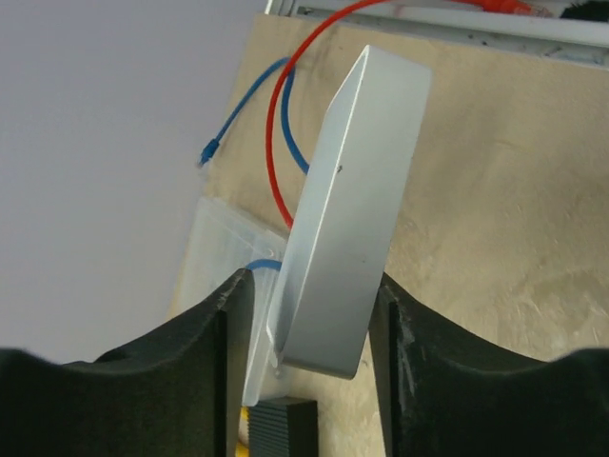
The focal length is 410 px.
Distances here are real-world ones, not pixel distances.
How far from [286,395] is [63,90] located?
41.0 cm

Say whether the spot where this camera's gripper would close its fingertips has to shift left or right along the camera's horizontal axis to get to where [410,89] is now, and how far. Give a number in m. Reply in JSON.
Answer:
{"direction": "right", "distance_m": 0.030}

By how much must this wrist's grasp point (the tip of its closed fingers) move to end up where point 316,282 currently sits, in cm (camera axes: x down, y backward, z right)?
(-1.2, 2.6, 0.2)

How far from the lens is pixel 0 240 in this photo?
51.4 centimetres

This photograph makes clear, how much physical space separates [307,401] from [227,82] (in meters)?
0.407

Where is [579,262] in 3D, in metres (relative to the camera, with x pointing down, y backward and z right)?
(0.015, -0.177, 0.121)

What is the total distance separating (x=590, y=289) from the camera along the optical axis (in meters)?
0.172

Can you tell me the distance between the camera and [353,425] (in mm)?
280

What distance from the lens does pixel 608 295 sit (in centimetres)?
16.6

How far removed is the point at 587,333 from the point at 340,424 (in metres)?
0.180

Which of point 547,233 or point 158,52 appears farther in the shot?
point 158,52

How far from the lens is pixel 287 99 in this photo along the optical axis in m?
0.410

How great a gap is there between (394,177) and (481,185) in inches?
4.82

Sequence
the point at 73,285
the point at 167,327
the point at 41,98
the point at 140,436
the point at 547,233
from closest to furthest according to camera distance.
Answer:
the point at 140,436, the point at 167,327, the point at 547,233, the point at 41,98, the point at 73,285

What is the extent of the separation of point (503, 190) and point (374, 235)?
0.124 metres

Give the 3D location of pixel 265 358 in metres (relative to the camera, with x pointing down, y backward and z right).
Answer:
(0.101, -0.320, -0.031)

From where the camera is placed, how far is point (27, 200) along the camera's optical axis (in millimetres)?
505

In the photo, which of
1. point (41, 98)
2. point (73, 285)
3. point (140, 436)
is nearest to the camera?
point (140, 436)

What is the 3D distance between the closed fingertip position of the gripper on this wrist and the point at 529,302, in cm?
11.5

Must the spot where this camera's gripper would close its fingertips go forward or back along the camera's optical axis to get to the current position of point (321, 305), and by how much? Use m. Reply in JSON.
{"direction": "back", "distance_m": 0.026}

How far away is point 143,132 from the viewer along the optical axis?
1.726ft

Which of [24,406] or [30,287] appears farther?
[30,287]

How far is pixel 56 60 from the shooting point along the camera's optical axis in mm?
453

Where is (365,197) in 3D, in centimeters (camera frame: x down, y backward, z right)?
(-0.9, -12.3, 1.8)

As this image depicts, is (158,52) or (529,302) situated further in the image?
(158,52)

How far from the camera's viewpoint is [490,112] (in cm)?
22.5

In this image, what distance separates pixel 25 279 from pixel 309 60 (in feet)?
1.520
